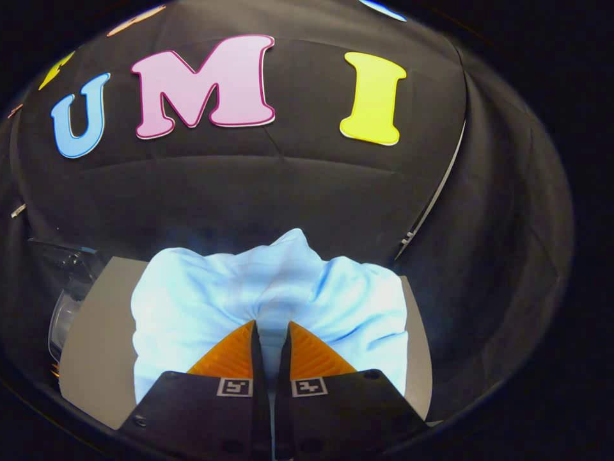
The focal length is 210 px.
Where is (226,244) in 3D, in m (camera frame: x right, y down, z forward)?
(-0.246, 0.048, 0.610)

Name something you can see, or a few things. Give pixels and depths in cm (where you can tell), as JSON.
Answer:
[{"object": "pale blue garment", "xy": [197, 301]}, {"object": "thin pale strip", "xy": [435, 193], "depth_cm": 55.5}]

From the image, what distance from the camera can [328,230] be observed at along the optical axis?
0.613 meters

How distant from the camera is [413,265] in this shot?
27.32 inches

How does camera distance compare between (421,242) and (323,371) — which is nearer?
(323,371)

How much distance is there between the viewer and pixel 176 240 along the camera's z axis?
0.580 metres

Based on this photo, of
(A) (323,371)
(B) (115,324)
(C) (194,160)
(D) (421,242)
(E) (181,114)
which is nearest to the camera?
(A) (323,371)

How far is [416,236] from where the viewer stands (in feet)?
2.211

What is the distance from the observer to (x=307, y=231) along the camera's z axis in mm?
605

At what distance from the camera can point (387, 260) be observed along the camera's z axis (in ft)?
2.440

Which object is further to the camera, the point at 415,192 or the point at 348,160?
the point at 415,192

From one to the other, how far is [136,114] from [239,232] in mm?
491

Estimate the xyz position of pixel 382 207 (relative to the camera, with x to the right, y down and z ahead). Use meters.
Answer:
(0.220, -0.075, 0.574)

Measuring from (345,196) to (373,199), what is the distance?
8.2 centimetres

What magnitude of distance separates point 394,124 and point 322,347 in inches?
20.60

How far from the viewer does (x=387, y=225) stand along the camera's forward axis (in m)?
0.624

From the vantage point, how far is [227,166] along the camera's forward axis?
453 mm

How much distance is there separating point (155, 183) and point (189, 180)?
108 mm
